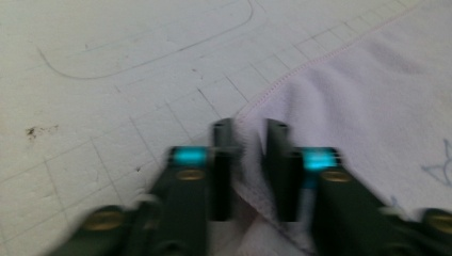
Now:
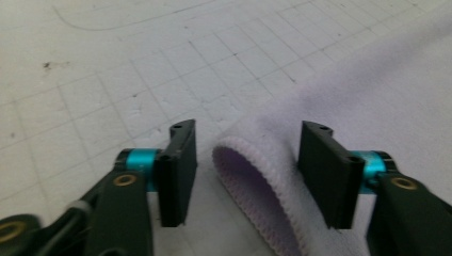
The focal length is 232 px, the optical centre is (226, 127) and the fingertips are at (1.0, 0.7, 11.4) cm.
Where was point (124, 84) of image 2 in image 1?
[125, 154]
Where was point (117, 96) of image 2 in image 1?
[117, 171]
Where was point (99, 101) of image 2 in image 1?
[96, 180]
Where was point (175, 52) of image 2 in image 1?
[183, 105]
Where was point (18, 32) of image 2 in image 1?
out of view
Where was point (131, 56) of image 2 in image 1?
[132, 112]
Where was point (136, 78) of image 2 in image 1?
[139, 144]
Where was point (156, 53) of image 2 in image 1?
[161, 108]
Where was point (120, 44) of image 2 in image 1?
[119, 96]
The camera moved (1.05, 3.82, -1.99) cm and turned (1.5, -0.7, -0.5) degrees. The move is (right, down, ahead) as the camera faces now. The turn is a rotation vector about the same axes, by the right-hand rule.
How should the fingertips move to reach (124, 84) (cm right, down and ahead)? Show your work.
In image 1: (125, 154)
Lens distortion: small
Corrected for the turn = (125, 154) rotated by (-1.5, 0.7, 0.5) degrees = (128, 159)
Shift in y = 159 − 84 = 75 px
Pixels from centre = 159 − 127 = 32 px
Depth = (focal length × move down − pixels from centre × move ahead) / shift = (232 × 3.82 − 32 × (-1.99)) / 75 = (886.24 − (-63.68)) / 75 = 949.92 / 75 = 12.7 cm
Right of the camera = (x − centre x) × depth / focal length = (124 − 226) × 12.7 / 232 = -5.6 cm
Down from the camera = (y − centre y) × depth / focal length = (84 − 127) × 12.7 / 232 = -2.4 cm
Offset = (right, down, depth) − fingertips = (-5.6, -2.4, 12.7) − (1.0, 0.7, 11.4) = (-6.6, -3.1, 1.3) cm
Between the fingers? no
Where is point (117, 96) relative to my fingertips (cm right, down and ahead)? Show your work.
In image 1: (117, 171)
Lens distortion: small
Corrected for the turn = (117, 171) rotated by (-1.5, 0.7, 0.5) degrees = (119, 176)
Shift in y = 176 − 96 = 80 px
Pixels from centre = 176 − 127 = 49 px
Depth = (focal length × move down − pixels from centre × move ahead) / shift = (232 × 3.82 − 49 × (-1.99)) / 80 = (886.24 − (-97.51)) / 80 = 983.75 / 80 = 12.3 cm
Right of the camera = (x − centre x) × depth / focal length = (117 − 226) × 12.3 / 232 = -5.8 cm
Down from the camera = (y − centre y) × depth / focal length = (96 − 127) × 12.3 / 232 = -1.6 cm
Offset = (right, down, depth) − fingertips = (-5.8, -1.6, 12.3) − (1.0, 0.7, 11.4) = (-6.8, -2.3, 0.9) cm
Between the fingers? no
